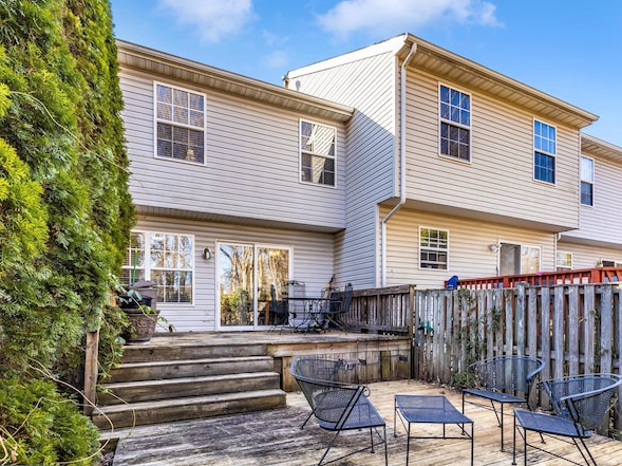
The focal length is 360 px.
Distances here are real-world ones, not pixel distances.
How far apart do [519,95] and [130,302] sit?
893 centimetres

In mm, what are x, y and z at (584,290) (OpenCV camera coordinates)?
(2850, 594, 3672)

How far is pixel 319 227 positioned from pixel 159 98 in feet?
13.6

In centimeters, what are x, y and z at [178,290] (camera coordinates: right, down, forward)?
(-270, 117, 731)

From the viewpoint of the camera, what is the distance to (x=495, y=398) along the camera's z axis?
9.91 ft

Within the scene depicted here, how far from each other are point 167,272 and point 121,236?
2912 millimetres

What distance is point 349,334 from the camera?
656 cm

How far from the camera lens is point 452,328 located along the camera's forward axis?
5.16m

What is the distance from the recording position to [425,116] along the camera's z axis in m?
7.36

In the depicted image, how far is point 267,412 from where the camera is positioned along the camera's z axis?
150 inches

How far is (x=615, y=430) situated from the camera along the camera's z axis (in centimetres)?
324

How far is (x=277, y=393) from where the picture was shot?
4.00 metres

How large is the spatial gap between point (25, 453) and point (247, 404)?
2555 millimetres

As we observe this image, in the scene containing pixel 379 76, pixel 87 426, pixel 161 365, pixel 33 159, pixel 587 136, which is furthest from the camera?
pixel 587 136

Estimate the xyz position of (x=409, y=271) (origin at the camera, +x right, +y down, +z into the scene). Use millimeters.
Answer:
(2158, 836, 7785)

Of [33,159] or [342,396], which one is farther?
[342,396]

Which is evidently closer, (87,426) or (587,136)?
(87,426)

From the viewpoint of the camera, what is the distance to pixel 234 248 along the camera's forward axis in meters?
7.89

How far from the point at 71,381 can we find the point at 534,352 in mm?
4844

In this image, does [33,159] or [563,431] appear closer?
[33,159]

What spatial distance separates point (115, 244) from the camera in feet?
13.8

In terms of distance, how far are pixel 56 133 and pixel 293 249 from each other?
658 cm

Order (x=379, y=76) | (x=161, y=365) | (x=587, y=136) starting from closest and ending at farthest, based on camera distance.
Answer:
(x=161, y=365)
(x=379, y=76)
(x=587, y=136)
